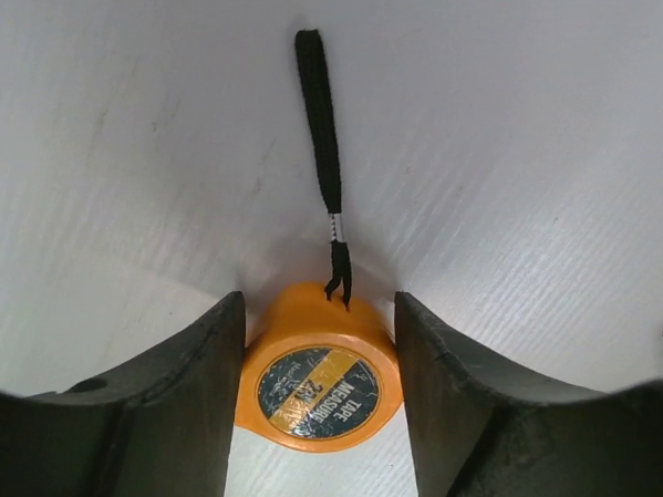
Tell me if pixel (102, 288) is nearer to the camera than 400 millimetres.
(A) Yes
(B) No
(A) Yes
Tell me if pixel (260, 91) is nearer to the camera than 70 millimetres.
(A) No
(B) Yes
(A) No
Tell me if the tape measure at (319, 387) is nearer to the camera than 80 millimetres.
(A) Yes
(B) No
(B) No
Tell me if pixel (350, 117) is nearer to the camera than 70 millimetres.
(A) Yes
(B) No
(B) No
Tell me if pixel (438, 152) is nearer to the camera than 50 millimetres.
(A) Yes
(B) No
(B) No
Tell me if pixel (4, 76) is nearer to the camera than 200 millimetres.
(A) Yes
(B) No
(A) Yes
